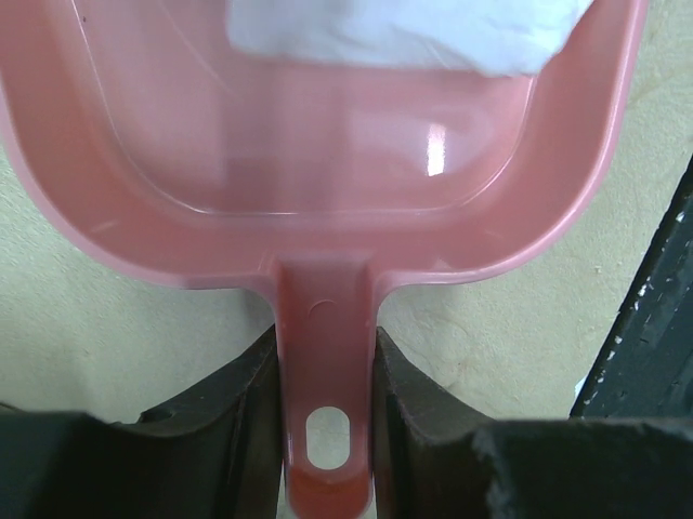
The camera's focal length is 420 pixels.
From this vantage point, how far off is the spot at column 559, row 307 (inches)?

Roughly 6.7 inches.

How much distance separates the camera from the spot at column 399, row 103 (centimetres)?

It's roughly 11.8 centimetres from the lens.

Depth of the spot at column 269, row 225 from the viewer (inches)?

I'd say 5.1 inches.

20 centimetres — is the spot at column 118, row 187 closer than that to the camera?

Yes.

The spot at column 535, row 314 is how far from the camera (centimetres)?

Close to 17.2 centimetres.

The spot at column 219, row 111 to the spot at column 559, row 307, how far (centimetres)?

Around 14.6 centimetres, point to point.

